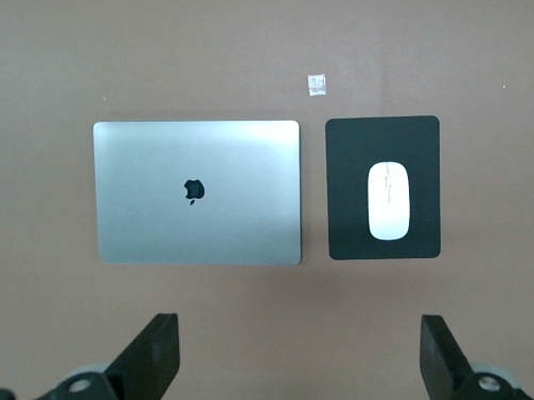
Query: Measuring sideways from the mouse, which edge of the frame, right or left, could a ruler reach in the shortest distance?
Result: right
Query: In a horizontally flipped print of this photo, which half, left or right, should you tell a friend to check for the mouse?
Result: left
